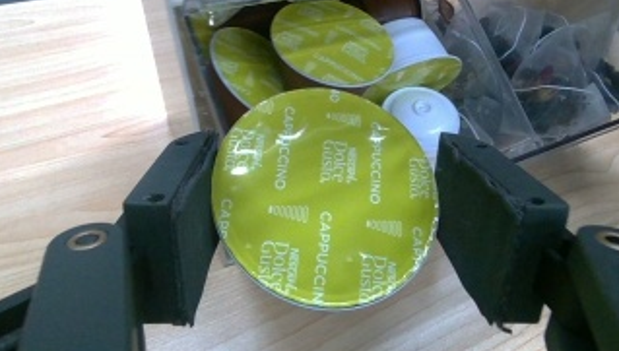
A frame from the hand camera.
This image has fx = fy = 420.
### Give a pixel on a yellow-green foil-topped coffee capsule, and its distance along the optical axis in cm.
(326, 204), 8.6 centimeters

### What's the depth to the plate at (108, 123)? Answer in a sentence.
I can't see the plate here.

